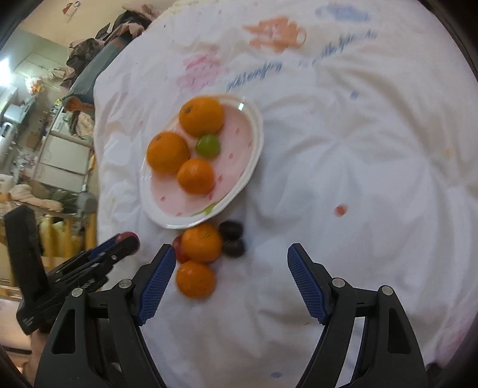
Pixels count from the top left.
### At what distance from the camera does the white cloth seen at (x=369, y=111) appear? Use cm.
14

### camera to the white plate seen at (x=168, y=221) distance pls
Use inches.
8

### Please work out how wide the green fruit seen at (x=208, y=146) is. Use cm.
3

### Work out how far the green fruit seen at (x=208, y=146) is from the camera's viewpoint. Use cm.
22

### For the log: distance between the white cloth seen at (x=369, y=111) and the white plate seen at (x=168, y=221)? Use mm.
262

